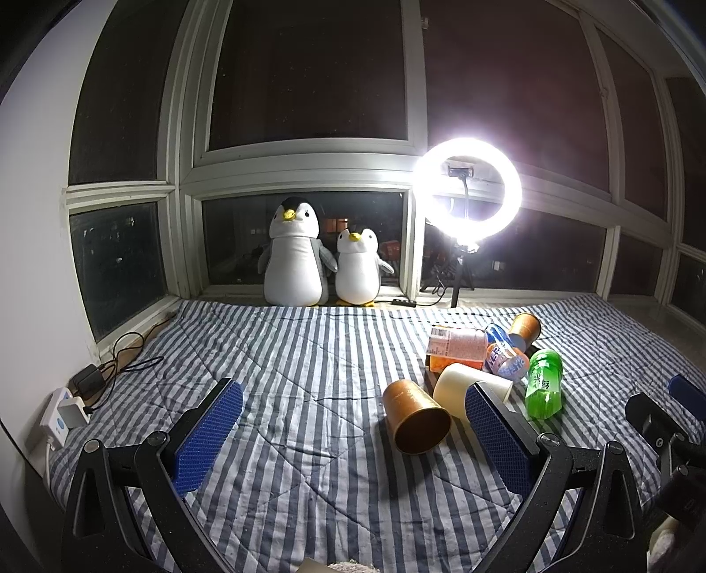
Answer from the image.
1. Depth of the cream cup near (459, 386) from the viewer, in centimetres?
33
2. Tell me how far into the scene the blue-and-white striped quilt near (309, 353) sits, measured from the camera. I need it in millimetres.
502
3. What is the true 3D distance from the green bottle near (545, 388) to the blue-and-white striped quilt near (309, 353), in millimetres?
410
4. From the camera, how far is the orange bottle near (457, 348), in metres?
0.40
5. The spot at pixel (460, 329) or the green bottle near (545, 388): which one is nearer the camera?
green bottle near (545, 388)
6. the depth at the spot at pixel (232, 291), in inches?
32
